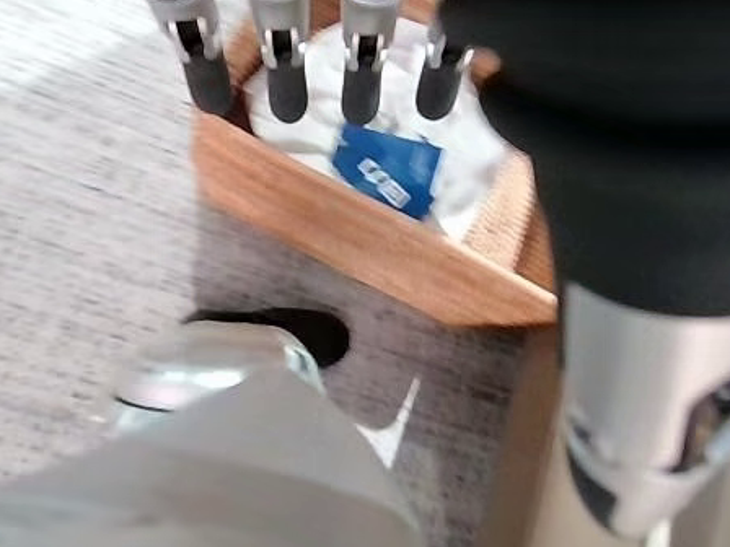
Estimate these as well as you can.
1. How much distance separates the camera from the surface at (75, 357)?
52.5 centimetres.
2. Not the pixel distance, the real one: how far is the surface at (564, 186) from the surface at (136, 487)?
14.8 centimetres.
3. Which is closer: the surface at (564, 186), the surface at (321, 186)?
The surface at (564, 186).
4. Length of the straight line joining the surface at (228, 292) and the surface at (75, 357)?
17.3 centimetres.
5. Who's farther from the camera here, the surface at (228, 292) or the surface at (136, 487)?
The surface at (228, 292).
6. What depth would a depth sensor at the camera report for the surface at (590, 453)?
12.2 centimetres.
